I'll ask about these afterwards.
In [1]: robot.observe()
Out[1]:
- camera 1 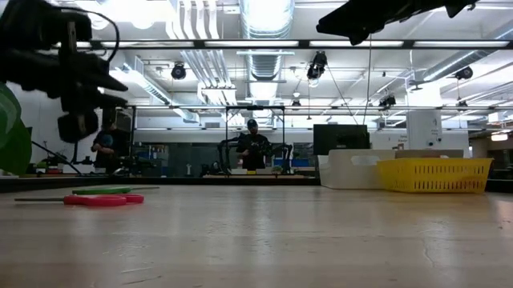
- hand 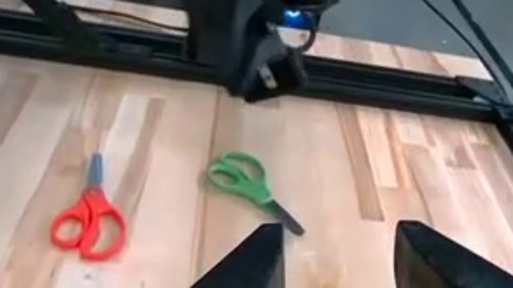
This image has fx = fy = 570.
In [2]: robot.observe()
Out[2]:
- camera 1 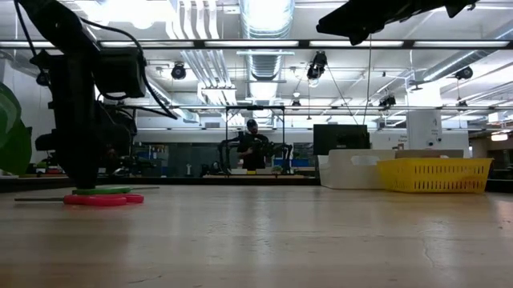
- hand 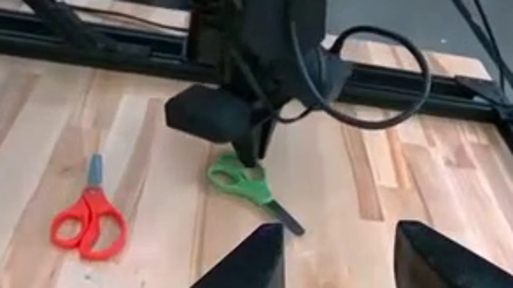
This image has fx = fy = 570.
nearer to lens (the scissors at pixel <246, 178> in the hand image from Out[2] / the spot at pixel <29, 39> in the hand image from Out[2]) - the scissors at pixel <246, 178> in the hand image from Out[2]
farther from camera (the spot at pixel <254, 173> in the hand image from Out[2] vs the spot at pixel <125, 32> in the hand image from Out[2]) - the spot at pixel <125, 32> in the hand image from Out[2]
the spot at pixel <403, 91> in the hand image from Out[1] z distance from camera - 69.5 cm
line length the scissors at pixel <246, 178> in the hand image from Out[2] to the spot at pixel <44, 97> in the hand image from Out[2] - 22.7 cm
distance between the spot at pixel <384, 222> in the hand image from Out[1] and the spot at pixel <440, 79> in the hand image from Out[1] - 29.2 cm
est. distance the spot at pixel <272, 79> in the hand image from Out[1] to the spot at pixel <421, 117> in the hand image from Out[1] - 24.9 cm
